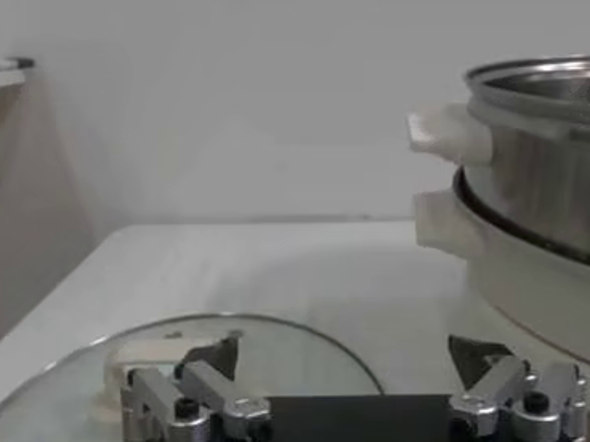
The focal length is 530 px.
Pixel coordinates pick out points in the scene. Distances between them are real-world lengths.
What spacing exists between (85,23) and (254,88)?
0.217 meters

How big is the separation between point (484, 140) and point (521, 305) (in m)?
0.094

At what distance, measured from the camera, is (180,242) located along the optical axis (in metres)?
0.659

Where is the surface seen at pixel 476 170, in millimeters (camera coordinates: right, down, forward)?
(109, -30, 311)

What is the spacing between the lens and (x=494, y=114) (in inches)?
10.87

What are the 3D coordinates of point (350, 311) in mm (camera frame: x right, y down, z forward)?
(52, 84, 488)

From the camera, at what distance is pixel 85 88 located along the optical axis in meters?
0.676

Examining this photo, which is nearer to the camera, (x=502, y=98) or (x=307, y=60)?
(x=502, y=98)

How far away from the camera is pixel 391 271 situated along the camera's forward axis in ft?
1.817

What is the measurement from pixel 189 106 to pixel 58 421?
41.1 centimetres

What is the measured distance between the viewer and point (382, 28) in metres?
0.610

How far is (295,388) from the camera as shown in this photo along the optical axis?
0.388 metres

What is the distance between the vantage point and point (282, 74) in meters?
0.643

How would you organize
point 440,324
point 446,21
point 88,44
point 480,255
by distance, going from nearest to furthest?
point 480,255 → point 440,324 → point 446,21 → point 88,44

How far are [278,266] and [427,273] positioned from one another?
16.1 cm

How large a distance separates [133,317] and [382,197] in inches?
13.60

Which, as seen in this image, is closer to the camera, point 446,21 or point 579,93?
point 579,93

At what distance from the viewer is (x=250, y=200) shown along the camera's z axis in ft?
2.318

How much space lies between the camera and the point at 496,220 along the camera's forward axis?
287 mm

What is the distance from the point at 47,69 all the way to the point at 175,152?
18.7 cm

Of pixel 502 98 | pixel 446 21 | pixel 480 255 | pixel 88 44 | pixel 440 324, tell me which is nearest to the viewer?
pixel 502 98

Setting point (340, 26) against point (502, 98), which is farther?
point (340, 26)

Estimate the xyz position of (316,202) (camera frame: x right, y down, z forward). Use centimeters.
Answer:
(2.9, -2.4, 69.8)
